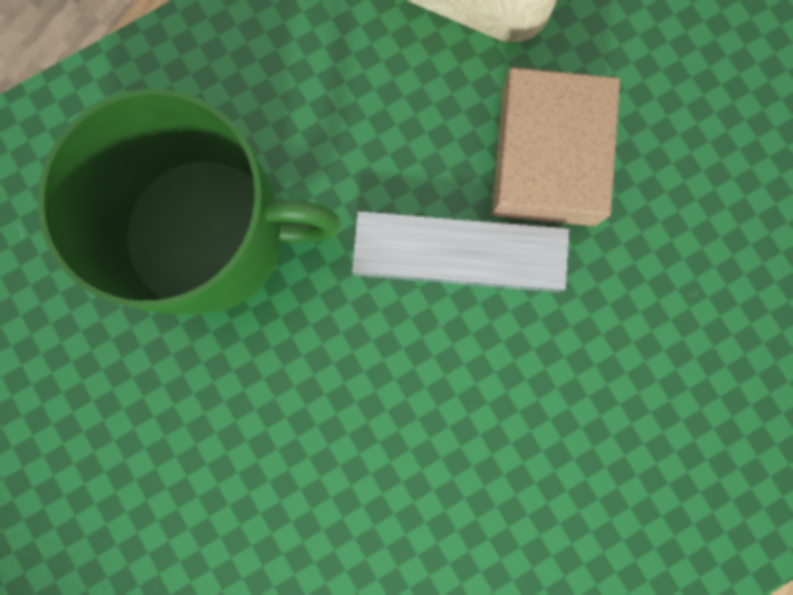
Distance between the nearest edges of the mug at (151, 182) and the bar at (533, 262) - 17mm
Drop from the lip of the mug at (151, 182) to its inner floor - 84mm
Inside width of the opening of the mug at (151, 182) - 91mm
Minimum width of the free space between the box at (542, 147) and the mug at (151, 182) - 83mm
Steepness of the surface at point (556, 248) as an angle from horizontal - 0°
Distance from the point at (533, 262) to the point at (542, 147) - 60mm
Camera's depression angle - 84°
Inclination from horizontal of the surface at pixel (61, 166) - 89°
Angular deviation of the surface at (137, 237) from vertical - 90°
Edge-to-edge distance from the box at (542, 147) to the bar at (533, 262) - 6mm
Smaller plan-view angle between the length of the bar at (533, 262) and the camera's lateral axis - 5°
